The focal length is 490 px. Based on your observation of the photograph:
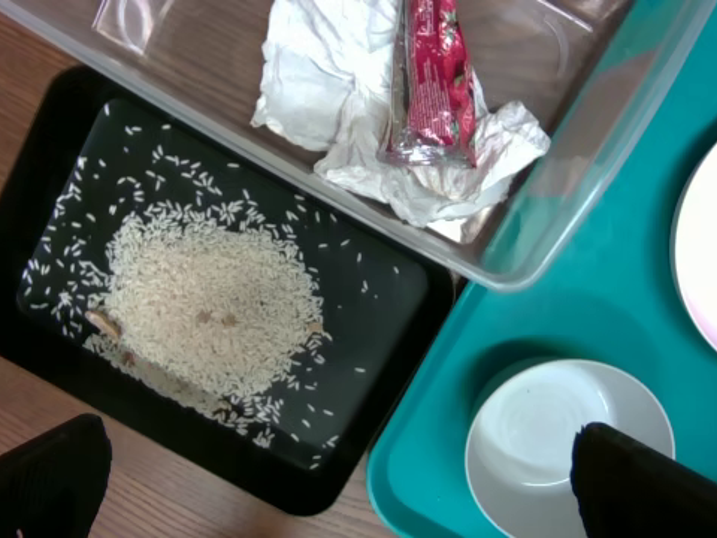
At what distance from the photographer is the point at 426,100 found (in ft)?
0.86

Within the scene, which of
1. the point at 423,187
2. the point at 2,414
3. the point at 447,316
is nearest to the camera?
the point at 423,187

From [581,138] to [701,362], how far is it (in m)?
0.18

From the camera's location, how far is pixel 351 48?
0.29m

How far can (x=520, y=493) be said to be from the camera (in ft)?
1.07

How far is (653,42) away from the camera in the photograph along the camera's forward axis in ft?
0.76

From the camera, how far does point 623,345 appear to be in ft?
1.07

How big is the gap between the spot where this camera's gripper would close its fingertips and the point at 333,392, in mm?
245

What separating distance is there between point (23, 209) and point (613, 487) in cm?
35.0

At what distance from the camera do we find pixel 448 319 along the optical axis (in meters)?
0.31

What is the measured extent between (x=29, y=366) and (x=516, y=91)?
14.33 inches

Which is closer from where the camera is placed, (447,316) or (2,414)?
(447,316)

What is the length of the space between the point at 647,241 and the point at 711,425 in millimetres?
134

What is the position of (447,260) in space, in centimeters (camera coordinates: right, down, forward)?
(4.1, -0.4, 22.7)

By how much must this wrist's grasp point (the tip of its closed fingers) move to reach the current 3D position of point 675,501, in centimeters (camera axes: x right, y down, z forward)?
(4.9, -0.1, -2.6)

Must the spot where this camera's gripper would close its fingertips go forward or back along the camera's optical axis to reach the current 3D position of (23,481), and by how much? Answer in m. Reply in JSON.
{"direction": "back", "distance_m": 0.026}

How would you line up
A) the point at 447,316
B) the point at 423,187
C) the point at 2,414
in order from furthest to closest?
the point at 2,414 > the point at 447,316 > the point at 423,187

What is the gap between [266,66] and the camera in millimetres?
296

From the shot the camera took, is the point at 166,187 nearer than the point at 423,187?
No

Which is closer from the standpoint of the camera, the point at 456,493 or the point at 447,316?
the point at 447,316

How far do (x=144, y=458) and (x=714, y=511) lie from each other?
35.8 cm

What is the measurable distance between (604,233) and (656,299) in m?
0.06

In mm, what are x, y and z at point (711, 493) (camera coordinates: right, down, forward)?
(48, 31, 67)

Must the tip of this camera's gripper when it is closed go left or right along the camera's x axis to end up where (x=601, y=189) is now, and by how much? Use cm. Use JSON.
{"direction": "right", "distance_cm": 11.3}

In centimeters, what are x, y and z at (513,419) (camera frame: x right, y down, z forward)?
(10.4, 10.1, 32.9)

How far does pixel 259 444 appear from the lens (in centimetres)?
33.9

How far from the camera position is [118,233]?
32.1 cm
